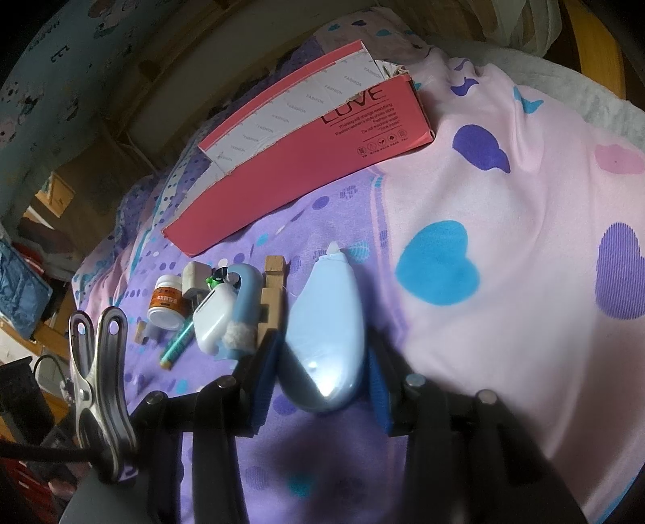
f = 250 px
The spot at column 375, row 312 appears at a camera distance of 10.4 cm.
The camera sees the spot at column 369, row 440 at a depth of 7.6 cm.
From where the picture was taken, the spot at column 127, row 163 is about 131.1 cm away.
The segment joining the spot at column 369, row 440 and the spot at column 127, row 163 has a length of 211.4 cm.
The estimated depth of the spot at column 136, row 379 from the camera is 20.1 cm.
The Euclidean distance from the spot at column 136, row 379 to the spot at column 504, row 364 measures 31.6 cm.
